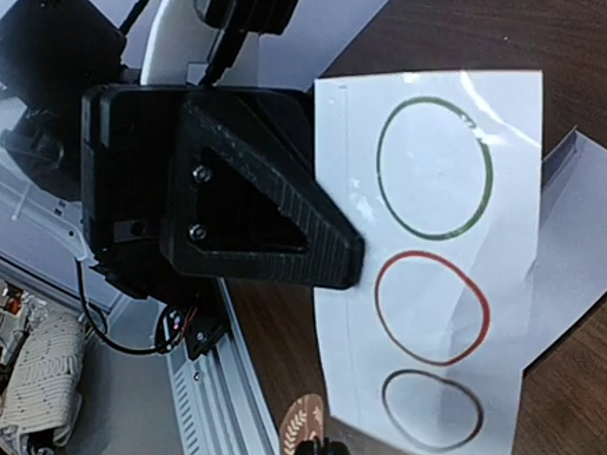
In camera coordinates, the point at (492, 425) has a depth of 10.8 centimeters.
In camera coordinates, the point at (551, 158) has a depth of 31.7 centimeters.
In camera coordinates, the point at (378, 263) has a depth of 12.3 centimeters.
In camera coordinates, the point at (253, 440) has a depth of 39.8 centimeters.
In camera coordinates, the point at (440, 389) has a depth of 11.6 centimeters.
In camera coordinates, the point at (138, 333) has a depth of 67.4 centimeters.
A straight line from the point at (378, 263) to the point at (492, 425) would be 5.4 centimeters long.
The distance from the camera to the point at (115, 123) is 14.4 centimeters.
